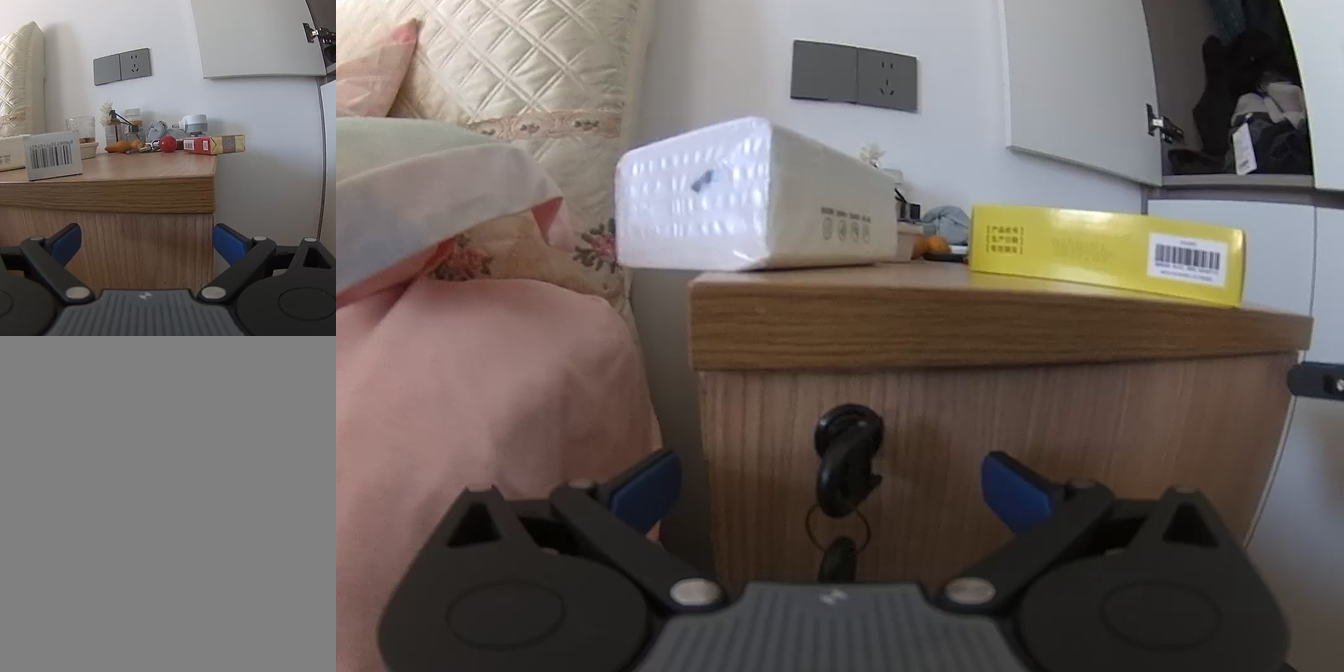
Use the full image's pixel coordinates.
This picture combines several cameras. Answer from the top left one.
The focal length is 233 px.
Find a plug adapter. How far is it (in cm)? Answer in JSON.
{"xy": [194, 124], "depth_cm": 53.4}
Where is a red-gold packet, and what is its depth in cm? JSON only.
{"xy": [215, 145], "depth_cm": 26.5}
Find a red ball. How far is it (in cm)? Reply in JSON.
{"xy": [168, 143], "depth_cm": 38.6}
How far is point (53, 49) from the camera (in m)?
0.674
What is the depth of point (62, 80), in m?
0.680
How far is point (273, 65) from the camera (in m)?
0.489
